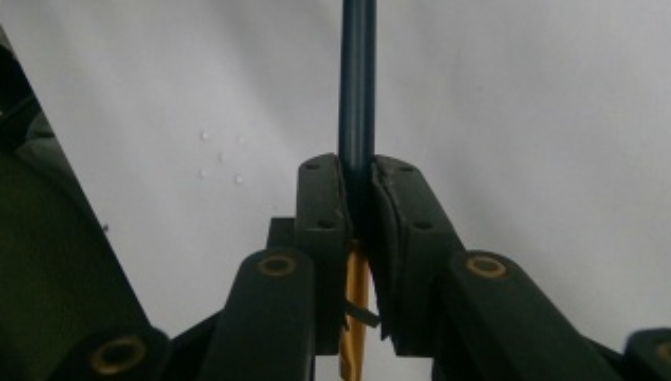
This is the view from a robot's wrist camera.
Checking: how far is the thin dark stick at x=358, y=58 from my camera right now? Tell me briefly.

The range from the camera to the thin dark stick at x=358, y=58 is 85 millimetres.

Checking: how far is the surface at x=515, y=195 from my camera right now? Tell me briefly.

The range from the camera to the surface at x=515, y=195 is 154 millimetres.

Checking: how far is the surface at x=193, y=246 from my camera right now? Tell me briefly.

The range from the camera to the surface at x=193, y=246 is 169 millimetres.

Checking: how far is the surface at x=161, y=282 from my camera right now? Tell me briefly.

The range from the camera to the surface at x=161, y=282 is 170 millimetres.

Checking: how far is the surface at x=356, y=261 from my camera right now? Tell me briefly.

The range from the camera to the surface at x=356, y=261 is 92 millimetres.

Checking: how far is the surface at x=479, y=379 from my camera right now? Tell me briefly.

The range from the camera to the surface at x=479, y=379 is 61 millimetres.

